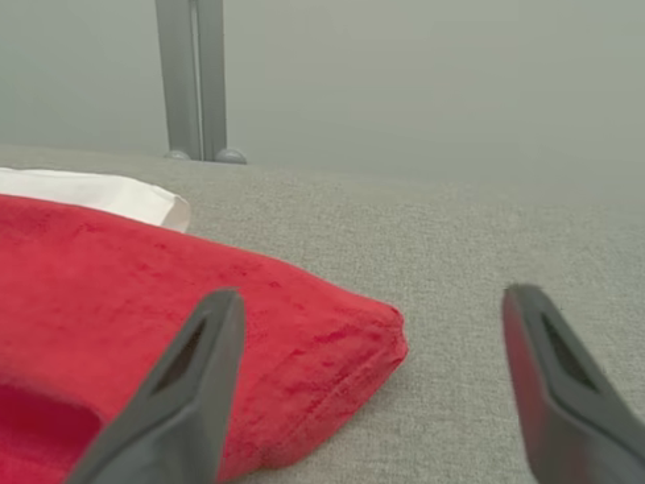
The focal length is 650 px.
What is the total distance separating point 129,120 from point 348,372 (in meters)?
0.657

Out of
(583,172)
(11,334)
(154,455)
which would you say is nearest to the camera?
(154,455)

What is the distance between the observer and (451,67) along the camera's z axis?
0.763m

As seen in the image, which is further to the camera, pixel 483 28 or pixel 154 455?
pixel 483 28

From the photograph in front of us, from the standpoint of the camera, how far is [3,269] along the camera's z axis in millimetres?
212

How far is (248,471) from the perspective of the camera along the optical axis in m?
0.233

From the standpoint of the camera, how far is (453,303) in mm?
340

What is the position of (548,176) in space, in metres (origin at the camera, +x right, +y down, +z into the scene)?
(0.283, -0.082, 0.809)

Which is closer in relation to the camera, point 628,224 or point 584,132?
point 628,224

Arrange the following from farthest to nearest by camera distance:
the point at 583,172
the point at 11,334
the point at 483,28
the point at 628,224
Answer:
the point at 583,172 > the point at 483,28 > the point at 628,224 > the point at 11,334

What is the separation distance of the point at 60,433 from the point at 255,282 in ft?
0.274

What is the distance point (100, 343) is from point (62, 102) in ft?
2.273

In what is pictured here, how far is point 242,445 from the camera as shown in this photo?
22.0 cm

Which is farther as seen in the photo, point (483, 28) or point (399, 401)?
point (483, 28)

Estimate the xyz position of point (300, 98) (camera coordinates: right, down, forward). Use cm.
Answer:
(-2.7, -17.5, 80.2)

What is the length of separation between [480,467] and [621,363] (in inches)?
4.18

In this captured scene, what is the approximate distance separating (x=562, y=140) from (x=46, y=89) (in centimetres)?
63.5

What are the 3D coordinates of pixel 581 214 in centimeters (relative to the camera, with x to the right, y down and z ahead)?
(18.1, -1.9, 44.9)

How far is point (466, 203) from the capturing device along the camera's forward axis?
0.451 meters

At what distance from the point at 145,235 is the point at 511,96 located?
24.89 inches

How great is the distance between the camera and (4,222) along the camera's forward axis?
0.715 feet

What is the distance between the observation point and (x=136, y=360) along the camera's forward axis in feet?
0.689

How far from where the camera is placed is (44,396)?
19.8 centimetres
